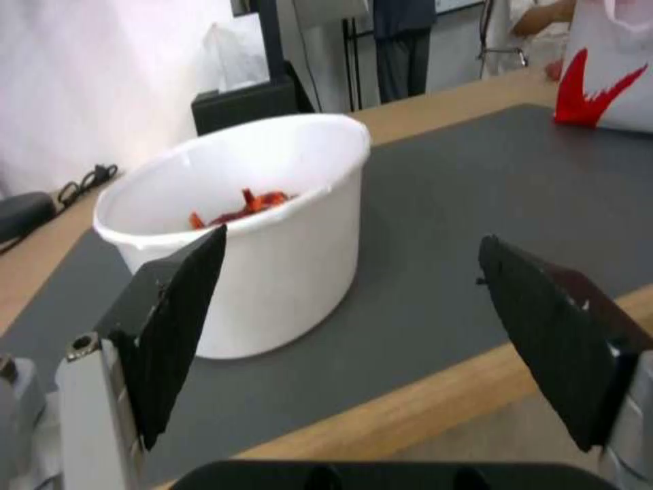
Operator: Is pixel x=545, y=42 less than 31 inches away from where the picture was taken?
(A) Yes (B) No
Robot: B
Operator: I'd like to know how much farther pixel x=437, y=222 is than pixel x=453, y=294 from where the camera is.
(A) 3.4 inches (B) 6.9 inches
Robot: A
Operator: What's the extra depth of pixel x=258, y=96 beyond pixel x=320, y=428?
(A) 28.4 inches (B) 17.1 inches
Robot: B
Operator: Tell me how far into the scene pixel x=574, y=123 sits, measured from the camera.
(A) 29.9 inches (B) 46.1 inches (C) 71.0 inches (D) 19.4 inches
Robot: D
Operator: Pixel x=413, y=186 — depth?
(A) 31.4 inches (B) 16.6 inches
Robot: B
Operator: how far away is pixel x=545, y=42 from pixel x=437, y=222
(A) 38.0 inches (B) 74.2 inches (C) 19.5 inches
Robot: B
